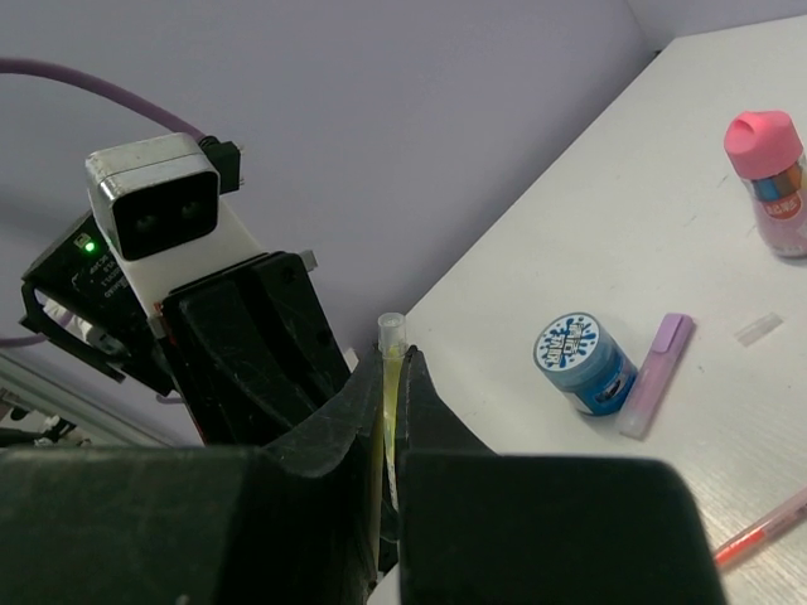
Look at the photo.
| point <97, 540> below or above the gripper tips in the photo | below |
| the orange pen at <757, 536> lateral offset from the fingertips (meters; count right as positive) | +0.215 |
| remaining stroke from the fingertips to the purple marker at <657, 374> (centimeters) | 13.4 |
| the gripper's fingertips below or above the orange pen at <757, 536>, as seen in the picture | above |
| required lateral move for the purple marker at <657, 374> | right |
